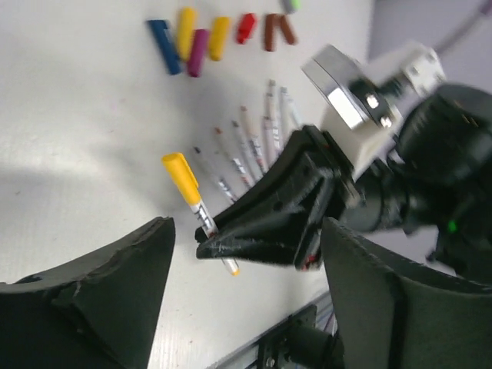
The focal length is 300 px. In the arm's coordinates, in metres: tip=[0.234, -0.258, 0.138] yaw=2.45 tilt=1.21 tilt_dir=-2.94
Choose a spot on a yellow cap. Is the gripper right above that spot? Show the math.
Yellow cap: at (174, 163)
Where the gripper would land: (107, 207)
Gap right in the image ≈ 0.007 m
Gap up in the image ≈ 0.031 m
Image right, in the arm's axes = (cos(yaw), sin(yaw)) = (cos(2.45), sin(2.45)) = (-0.770, 0.638)
Image up, in the arm's axes = (-sin(yaw), cos(yaw)) = (-0.638, -0.770)
Move = gap right * image right + gap up * image up = 0.007 * (-0.770, 0.638) + 0.031 * (-0.638, -0.770) = (-0.025, -0.019) m
New position = tip + move = (0.234, -0.258) + (-0.025, -0.019) = (0.209, -0.277) m
Length of the move = sqrt((-0.025)^2 + (-0.019)^2) = 0.031 m
Lined up (within 0.02 m)? 0.031 >= 0.02, so no
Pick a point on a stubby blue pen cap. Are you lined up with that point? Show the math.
Stubby blue pen cap: at (159, 27)
Where the gripper would land: (107, 207)
Gap right in the image ≈ 0.034 m
Gap up in the image ≈ 0.133 m
Image right, in the arm's axes = (cos(yaw), sin(yaw)) = (cos(2.45), sin(2.45)) = (-0.770, 0.638)
Image up, in the arm's axes = (-sin(yaw), cos(yaw)) = (-0.638, -0.770)
Move = gap right * image right + gap up * image up = 0.034 * (-0.770, 0.638) + 0.133 * (-0.638, -0.770) = (-0.111, -0.081) m
New position = tip + move = (0.234, -0.258) + (-0.111, -0.081) = (0.123, -0.339) m
Length of the move = sqrt((-0.111)^2 + (-0.081)^2) = 0.137 m
Lined up (within 0.02 m)? 0.137 >= 0.02, so no
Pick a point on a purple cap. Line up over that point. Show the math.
Purple cap: at (201, 38)
Where the gripper would land: (107, 207)
Gap right in the image ≈ 0.077 m
Gap up in the image ≈ 0.139 m
Image right, in the arm's axes = (cos(yaw), sin(yaw)) = (cos(2.45), sin(2.45)) = (-0.770, 0.638)
Image up, in the arm's axes = (-sin(yaw), cos(yaw)) = (-0.638, -0.770)
Move = gap right * image right + gap up * image up = 0.077 * (-0.770, 0.638) + 0.139 * (-0.638, -0.770) = (-0.148, -0.058) m
New position = tip + move = (0.234, -0.258) + (-0.148, -0.058) = (0.086, -0.316) m
Length of the move = sqrt((-0.148)^2 + (-0.058)^2) = 0.159 m
Lined up before the move (within 0.02 m)? 0.159 >= 0.02, so no
